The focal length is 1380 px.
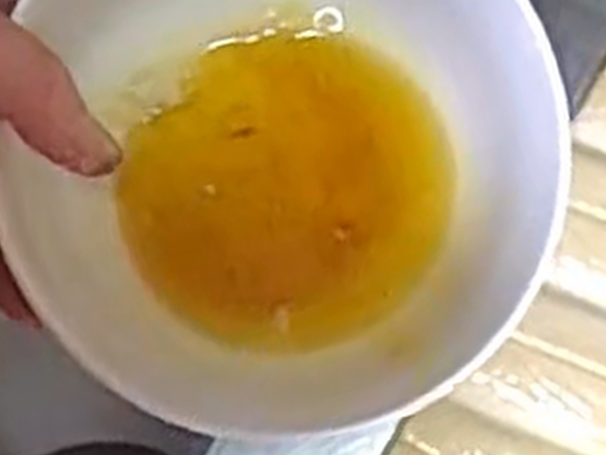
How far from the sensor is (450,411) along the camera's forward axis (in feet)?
1.537

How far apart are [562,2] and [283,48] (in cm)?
14.0

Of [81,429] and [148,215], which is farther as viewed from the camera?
[81,429]

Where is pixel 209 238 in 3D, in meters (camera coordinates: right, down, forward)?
(-0.028, 0.003, 0.418)

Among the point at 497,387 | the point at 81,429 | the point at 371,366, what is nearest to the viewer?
the point at 371,366

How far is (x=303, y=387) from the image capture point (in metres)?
0.384

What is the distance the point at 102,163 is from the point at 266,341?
86 mm

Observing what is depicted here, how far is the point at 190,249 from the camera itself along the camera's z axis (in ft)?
1.369

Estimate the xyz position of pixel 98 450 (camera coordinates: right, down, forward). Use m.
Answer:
(-0.190, 0.206, 1.285)

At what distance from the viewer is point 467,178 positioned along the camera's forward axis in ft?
1.307

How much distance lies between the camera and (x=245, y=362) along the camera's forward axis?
393 millimetres

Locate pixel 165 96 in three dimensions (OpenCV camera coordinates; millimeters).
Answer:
(-42, -39, 414)

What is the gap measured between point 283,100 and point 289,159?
1.8 centimetres

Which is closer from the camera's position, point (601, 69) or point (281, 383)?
point (281, 383)

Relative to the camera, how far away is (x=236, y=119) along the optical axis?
1.366 feet

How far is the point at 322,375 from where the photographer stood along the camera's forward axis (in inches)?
15.17

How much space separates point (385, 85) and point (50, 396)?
910 millimetres

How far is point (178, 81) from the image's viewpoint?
413 mm

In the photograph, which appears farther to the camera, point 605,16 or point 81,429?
point 81,429

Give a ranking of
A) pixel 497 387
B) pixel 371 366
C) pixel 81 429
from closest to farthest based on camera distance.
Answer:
pixel 371 366 → pixel 497 387 → pixel 81 429

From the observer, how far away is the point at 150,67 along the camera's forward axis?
40.8 centimetres

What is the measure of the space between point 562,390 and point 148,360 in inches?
6.35

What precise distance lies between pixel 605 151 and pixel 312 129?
0.404 ft
